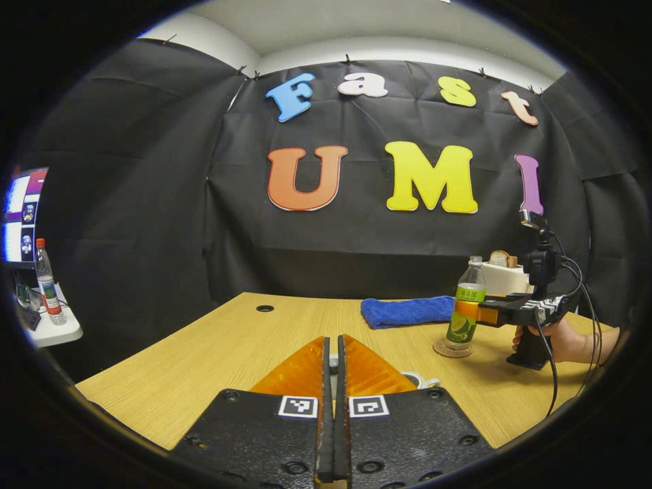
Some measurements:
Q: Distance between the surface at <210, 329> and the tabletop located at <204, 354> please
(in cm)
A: Approximately 11.7 centimetres
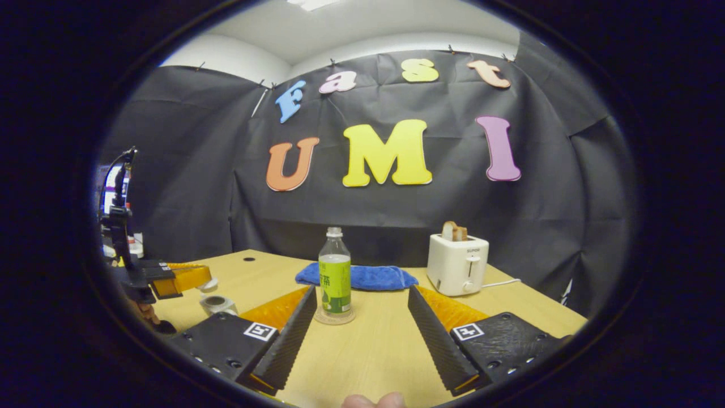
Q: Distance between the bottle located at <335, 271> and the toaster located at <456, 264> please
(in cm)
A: Approximately 28.2 centimetres
